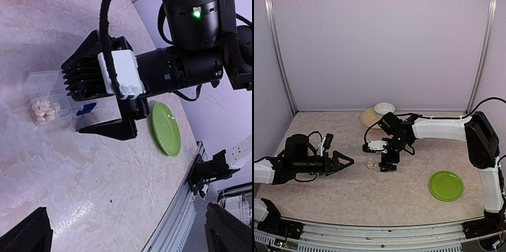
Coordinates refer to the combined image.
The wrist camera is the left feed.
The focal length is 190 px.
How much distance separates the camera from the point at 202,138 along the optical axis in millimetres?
786

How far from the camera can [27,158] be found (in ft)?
0.624

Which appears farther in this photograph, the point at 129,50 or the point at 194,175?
the point at 194,175

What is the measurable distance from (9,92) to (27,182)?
0.109 metres

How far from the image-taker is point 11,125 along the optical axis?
0.185 meters

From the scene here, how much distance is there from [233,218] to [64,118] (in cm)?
23.1

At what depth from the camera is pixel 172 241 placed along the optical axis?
1.196 feet

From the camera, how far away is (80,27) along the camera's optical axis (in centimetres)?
34.5

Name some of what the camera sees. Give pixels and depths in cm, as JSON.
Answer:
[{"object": "box", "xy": [49, 89], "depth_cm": 24.4}, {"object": "pills", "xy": [45, 109], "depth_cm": 20.7}]

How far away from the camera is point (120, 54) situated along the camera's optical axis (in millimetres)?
167

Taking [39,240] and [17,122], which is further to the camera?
[17,122]

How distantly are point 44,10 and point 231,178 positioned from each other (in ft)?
3.024

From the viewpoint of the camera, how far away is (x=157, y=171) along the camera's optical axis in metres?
0.404

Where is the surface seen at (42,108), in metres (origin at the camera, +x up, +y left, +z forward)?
(0.021, 0.100, 0.205)

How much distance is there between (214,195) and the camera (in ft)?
2.394

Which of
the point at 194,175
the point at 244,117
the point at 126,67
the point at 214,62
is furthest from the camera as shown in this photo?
the point at 244,117

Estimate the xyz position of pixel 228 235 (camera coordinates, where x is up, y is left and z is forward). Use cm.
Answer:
(-5.1, -4.8, 6.6)

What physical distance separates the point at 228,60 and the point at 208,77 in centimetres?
3.4
